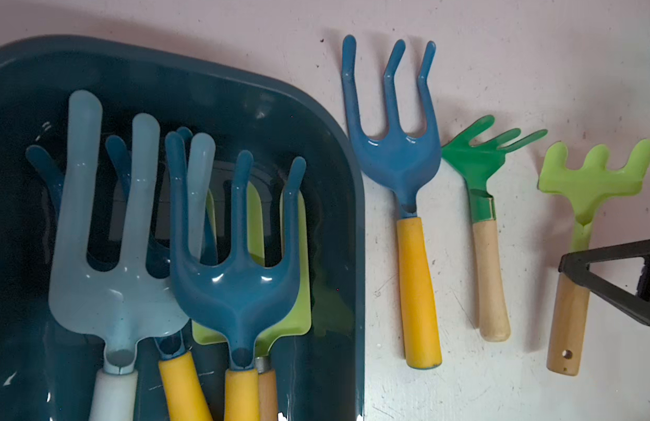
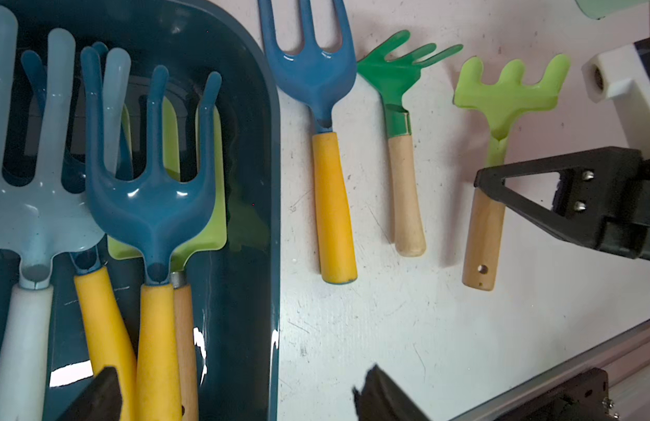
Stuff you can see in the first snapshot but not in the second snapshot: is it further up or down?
up
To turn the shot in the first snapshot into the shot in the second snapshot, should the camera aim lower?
yes
